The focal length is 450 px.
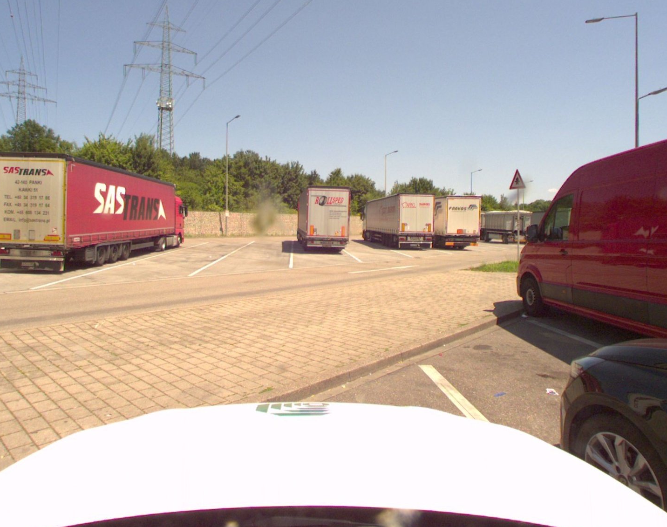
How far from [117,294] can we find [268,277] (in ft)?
17.0

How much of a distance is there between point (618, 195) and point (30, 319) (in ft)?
29.6

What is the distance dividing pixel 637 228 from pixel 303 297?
565cm

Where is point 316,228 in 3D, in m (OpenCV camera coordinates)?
(-1.14, -2.10, 26.72)

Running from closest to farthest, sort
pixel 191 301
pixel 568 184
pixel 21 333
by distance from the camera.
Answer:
pixel 21 333, pixel 568 184, pixel 191 301

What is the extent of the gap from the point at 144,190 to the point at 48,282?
389 inches

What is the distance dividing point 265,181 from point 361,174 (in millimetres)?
23119

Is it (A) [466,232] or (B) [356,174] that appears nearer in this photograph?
(A) [466,232]

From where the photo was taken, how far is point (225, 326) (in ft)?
21.7

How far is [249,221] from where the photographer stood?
50.5 meters

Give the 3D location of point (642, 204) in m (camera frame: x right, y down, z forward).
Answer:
(3.56, -0.70, 5.67)

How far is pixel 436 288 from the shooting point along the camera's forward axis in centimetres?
1121

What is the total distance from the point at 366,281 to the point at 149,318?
7462mm

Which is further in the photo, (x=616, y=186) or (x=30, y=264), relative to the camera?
(x=30, y=264)

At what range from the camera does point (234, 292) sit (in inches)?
425

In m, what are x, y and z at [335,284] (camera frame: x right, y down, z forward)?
(-0.02, 0.55, 12.74)

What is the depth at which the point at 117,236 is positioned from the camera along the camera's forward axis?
60.7 feet

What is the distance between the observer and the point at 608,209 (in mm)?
6316

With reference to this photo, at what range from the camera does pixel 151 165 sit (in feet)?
143

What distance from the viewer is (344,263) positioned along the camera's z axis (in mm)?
21509

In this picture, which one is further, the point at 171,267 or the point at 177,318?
the point at 171,267

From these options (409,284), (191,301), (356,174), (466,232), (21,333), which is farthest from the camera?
(356,174)

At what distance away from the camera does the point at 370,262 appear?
22703 millimetres
